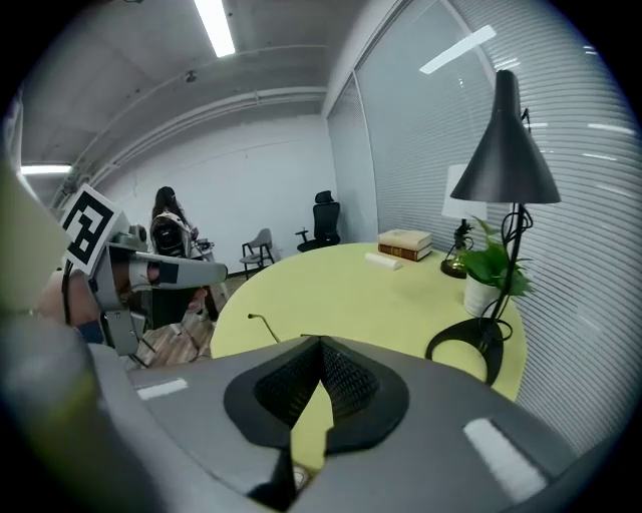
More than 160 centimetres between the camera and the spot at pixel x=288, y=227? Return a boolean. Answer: True
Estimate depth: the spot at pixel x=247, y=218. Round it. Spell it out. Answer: Two hundred twenty-nine centimetres
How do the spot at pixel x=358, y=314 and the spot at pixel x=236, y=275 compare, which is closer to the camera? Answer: The spot at pixel x=358, y=314
